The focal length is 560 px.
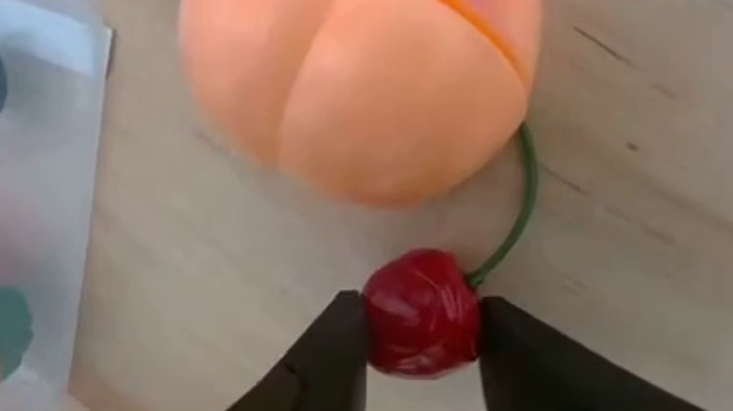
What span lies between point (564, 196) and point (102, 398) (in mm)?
143

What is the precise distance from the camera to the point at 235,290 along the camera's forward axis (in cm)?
13.8

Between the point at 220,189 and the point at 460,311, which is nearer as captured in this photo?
the point at 460,311

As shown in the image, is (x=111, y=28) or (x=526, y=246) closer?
(x=526, y=246)

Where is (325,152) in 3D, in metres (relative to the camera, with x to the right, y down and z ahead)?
(-0.006, -0.008, 0.083)

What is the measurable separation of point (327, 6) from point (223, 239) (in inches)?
2.95

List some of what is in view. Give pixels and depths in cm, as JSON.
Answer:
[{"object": "small red cherry", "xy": [420, 311], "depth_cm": 10.1}]

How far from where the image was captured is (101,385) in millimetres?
163

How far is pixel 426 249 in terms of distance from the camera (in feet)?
0.366

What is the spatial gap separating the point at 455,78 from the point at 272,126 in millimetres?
28

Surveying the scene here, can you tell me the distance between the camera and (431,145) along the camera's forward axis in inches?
3.20

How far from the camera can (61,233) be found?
0.155 meters

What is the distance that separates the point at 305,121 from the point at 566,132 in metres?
0.051

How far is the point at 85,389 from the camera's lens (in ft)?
0.544

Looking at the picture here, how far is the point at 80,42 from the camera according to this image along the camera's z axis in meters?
0.139

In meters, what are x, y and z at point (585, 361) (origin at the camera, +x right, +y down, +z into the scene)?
(0.030, 0.022, 0.077)

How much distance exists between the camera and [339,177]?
0.279 ft

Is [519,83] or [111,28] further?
[111,28]
